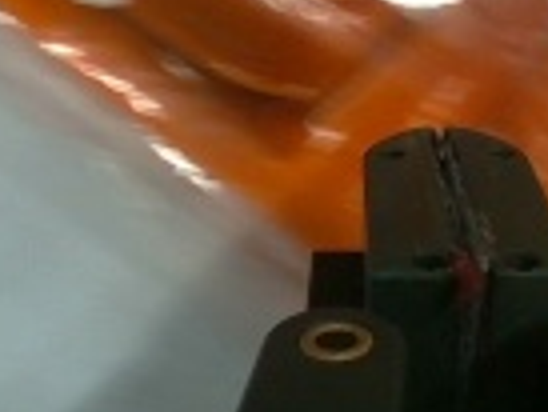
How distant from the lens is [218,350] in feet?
0.347

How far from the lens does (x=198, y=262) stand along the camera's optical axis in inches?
4.03

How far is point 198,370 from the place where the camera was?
10.9cm

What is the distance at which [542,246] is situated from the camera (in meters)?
0.075

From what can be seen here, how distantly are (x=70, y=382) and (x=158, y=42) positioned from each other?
0.043 m

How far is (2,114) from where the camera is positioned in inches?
4.72

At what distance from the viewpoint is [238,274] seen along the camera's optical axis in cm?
10.1

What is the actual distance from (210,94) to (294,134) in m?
0.011

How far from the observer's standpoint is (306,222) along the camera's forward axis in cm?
10.1

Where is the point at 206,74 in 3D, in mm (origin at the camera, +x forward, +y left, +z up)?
(107, 8, 16)

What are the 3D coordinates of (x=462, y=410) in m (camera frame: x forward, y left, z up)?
(0.074, -0.016, -0.018)

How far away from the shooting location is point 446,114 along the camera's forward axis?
10.4 cm

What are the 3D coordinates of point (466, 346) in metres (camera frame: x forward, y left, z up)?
(0.074, -0.017, -0.012)

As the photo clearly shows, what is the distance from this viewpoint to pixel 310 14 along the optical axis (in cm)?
10.6
